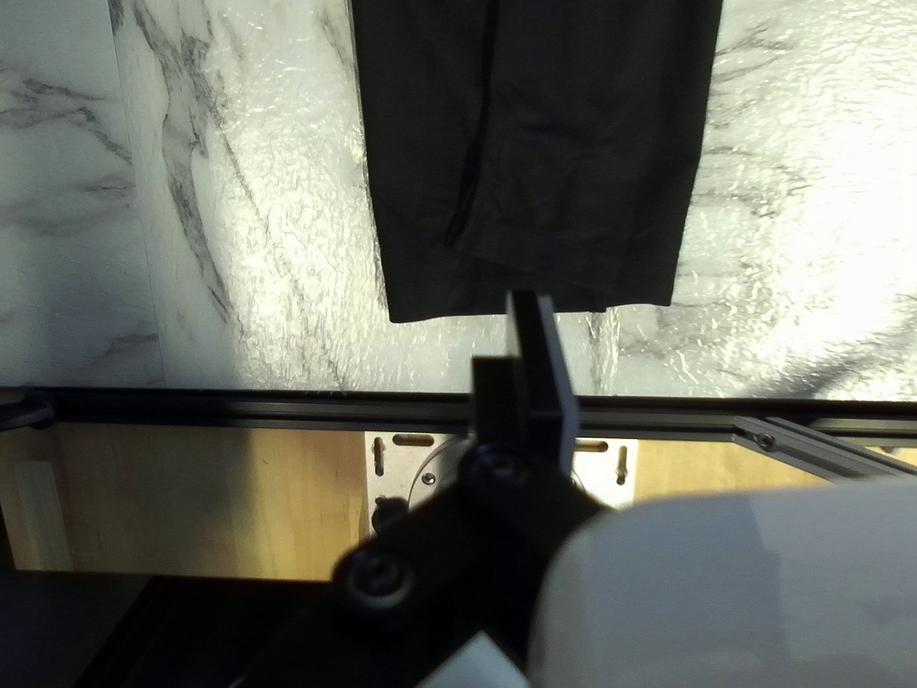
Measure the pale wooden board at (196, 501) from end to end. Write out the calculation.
Actual size ≈ 28.0 cm
Opposite edges: (0, 496), (363, 507)
Size in the image = √((363 - 0)² + (507 - 496)²) = 363 px
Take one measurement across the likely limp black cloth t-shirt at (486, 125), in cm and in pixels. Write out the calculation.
Actual size ≈ 19.7 cm
Opposite edges: (364, 125), (703, 125)
Size in the image = 703 - 364 = 339 px
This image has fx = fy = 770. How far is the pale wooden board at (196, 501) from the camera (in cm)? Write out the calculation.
Distance from the camera = focal length × actual size / size in the image = 770 × 28.0 / 363 = 59.4 cm
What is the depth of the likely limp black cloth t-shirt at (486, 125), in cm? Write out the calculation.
Distance from the camera = focal length × actual size / size in the image = 770 × 19.7 / 339 = 44.7 cm
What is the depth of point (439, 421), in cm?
52.1
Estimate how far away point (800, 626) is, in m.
0.069
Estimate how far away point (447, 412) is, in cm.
52.2
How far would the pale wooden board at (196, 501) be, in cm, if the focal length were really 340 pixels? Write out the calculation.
Distance from the camera = focal length × actual size / size in the image = 340 × 28.0 / 363 = 26.2 cm
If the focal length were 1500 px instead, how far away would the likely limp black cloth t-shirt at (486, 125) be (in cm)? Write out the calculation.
Distance from the camera = focal length × actual size / size in the image = 1500 × 19.7 / 339 = 87.2 cm
